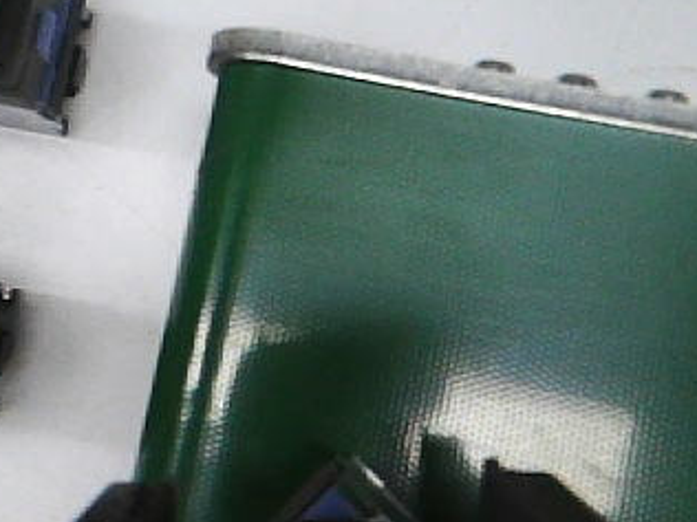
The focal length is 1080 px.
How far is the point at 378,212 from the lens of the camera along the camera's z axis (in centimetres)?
16.9

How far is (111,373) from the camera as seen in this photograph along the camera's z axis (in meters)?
0.235

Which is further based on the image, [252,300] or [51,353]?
[51,353]

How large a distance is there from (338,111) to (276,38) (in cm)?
1.5

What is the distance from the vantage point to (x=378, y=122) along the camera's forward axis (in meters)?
0.170

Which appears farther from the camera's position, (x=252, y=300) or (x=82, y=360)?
(x=82, y=360)

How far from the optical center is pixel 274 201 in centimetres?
16.9

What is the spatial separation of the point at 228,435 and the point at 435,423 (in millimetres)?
32

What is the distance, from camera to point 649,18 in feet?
0.806

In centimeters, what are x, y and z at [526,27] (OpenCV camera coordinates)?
(4.0, -5.2, 24.6)

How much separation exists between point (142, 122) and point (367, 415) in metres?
0.107

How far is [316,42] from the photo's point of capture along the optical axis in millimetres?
170

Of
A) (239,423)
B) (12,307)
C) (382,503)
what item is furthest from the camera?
(12,307)

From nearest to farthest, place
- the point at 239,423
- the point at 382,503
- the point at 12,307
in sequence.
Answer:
1. the point at 382,503
2. the point at 239,423
3. the point at 12,307

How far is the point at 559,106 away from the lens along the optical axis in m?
0.169

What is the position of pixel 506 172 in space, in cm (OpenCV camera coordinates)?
(2.4, -1.4, 16.9)

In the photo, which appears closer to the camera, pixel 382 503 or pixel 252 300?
pixel 382 503

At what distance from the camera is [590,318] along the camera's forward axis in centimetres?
16.7

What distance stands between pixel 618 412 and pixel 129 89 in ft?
0.441

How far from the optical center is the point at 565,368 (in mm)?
166

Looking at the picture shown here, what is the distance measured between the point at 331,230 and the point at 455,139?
0.94 inches

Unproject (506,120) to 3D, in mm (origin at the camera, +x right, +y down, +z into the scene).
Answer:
(24, -22, 169)
